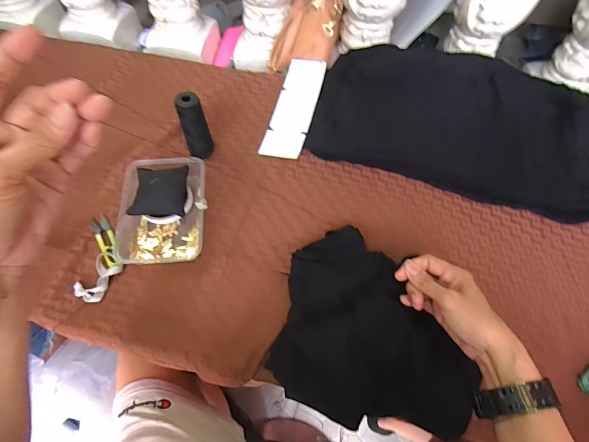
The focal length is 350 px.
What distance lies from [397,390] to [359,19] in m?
0.62

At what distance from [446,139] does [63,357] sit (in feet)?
2.83

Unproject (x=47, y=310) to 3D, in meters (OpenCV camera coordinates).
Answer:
(-0.325, 0.119, 0.456)

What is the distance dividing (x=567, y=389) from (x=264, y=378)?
38.2 centimetres

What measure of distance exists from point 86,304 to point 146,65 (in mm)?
488

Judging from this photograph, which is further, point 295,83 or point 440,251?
point 295,83

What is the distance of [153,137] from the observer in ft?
1.98

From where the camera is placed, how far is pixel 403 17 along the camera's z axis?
0.72 metres

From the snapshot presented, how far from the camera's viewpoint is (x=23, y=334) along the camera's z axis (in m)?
0.26

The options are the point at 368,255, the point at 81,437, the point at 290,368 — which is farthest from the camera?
the point at 81,437

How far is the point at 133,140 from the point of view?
597 mm

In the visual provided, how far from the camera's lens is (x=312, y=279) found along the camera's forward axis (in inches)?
18.13

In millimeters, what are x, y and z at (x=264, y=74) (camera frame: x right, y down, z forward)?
(-61, -293, 694)

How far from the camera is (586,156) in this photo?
0.58 meters

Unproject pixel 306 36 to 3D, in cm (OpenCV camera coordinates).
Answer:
(2.4, -36.1, 67.5)

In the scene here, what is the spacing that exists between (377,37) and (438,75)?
14.1 centimetres

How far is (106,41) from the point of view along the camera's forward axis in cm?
77.7

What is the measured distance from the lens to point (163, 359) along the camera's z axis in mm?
454

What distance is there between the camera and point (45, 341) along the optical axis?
2.312 feet

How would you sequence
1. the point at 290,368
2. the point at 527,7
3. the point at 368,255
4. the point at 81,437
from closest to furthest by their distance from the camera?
the point at 290,368
the point at 368,255
the point at 527,7
the point at 81,437

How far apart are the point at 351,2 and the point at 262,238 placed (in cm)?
45.0

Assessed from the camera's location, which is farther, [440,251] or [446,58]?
[446,58]

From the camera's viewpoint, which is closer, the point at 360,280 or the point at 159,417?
the point at 360,280
